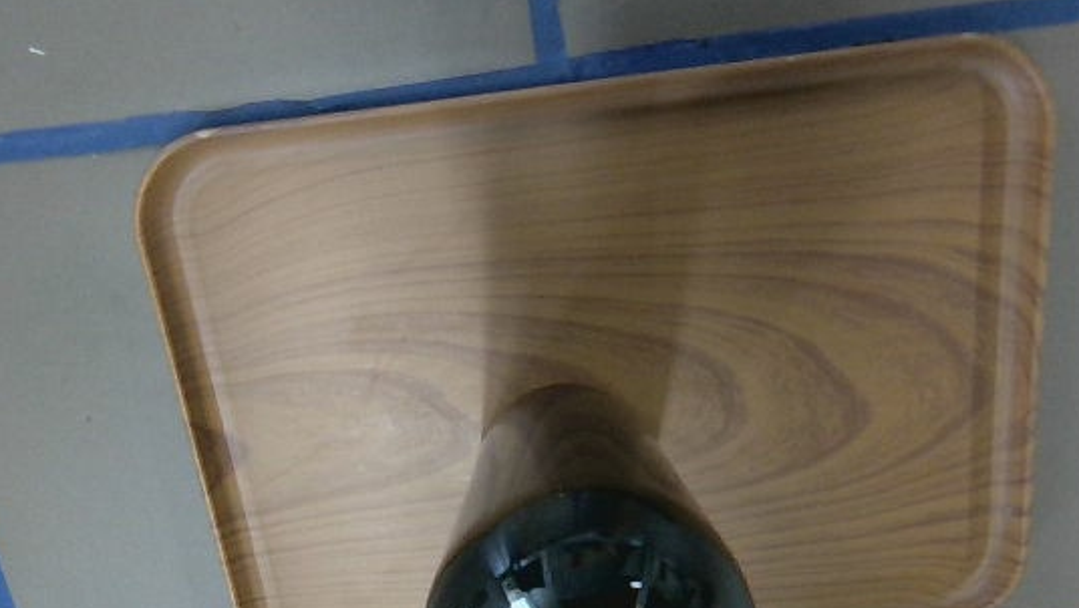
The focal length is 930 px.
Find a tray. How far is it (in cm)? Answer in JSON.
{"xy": [790, 254], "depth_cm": 33.1}
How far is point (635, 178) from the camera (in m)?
0.321
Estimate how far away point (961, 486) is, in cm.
36.4
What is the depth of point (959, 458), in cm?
36.0
